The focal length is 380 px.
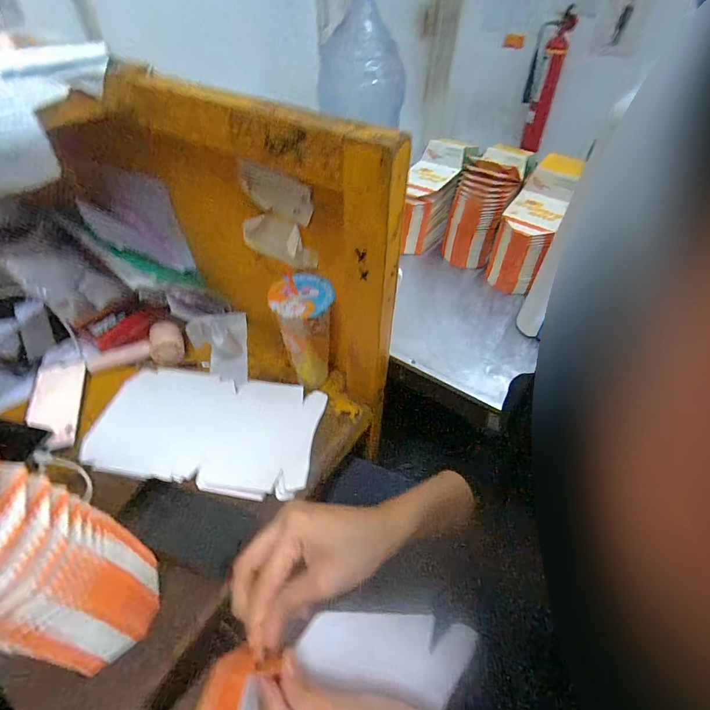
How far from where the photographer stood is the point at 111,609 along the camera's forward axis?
1.159 feet

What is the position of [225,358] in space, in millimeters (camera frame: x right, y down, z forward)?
(-228, 6, 665)

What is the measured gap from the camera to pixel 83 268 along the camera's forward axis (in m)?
0.666

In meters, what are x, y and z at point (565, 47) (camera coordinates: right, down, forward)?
(1.024, -1.498, 1.847)

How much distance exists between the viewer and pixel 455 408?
63.7 cm

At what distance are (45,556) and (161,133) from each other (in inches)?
18.61

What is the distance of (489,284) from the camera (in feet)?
2.784

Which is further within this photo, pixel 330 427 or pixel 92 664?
pixel 330 427

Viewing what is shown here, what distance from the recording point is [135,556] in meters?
0.391

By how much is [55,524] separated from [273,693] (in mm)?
217

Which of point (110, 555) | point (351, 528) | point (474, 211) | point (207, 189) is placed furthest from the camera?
point (474, 211)

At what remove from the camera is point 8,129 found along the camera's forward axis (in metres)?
0.351

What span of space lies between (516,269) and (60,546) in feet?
2.676

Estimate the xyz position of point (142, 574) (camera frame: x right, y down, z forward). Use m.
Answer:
(-0.221, 0.229, 0.395)

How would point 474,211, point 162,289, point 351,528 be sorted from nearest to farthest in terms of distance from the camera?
point 351,528
point 162,289
point 474,211

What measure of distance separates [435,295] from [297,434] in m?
0.444

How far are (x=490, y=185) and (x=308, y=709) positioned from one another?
83.3 cm

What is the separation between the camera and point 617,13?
188.1 centimetres

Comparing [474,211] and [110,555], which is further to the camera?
[474,211]

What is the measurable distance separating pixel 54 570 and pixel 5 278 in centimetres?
54.4

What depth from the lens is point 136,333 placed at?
2.135 feet

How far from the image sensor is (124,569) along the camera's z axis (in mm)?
368

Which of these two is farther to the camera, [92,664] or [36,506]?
[92,664]
